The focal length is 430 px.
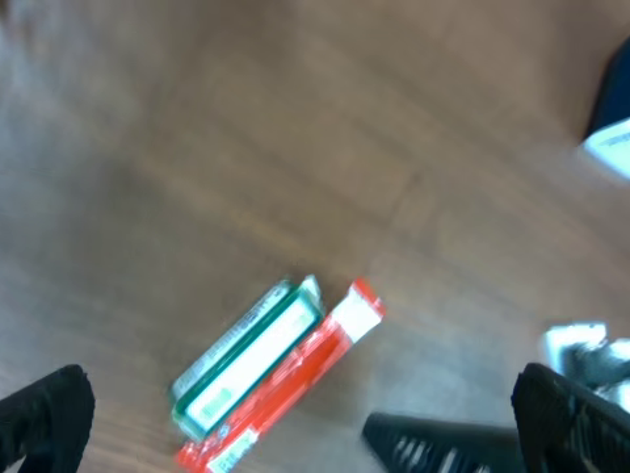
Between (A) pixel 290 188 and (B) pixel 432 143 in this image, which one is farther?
(B) pixel 432 143

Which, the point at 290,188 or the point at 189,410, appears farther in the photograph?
the point at 290,188

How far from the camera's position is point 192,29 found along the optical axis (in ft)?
0.826

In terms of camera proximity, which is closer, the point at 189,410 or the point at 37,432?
the point at 37,432

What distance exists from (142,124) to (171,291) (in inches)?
3.82

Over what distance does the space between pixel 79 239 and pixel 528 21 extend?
0.377 m

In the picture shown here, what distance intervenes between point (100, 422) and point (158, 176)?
5.52 inches

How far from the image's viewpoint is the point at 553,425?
8.2 cm

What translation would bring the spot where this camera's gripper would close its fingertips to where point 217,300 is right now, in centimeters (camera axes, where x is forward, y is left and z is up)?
(16.0, 5.6, -0.4)

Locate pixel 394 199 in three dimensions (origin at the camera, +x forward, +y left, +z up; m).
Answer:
(0.304, -0.056, 0.026)

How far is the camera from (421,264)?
31.2 centimetres

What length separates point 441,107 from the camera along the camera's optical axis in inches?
12.62

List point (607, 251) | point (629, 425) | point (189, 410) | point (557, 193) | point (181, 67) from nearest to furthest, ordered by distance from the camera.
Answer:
point (629, 425)
point (189, 410)
point (181, 67)
point (557, 193)
point (607, 251)

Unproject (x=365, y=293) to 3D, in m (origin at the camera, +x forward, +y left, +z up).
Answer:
(0.283, -0.033, -0.038)

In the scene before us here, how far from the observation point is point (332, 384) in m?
0.283

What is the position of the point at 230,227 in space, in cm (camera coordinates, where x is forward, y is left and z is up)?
(25.9, 5.2, 0.5)

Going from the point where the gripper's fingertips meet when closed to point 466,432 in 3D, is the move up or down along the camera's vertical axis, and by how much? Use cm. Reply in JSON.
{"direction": "down", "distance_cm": 5.9}

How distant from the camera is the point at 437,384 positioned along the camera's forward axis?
0.315m

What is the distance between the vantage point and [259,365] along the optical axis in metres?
0.231

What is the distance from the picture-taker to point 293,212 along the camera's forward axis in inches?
10.80

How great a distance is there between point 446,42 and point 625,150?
18.2 centimetres

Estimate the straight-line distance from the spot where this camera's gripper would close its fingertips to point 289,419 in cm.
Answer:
19.5

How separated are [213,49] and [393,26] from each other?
132 millimetres

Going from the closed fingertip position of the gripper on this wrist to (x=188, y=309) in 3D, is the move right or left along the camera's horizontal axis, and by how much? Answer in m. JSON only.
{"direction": "left", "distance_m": 0.071}

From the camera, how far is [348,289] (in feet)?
0.918

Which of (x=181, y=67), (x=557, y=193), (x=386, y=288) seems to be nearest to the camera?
(x=181, y=67)

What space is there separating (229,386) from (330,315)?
79 millimetres
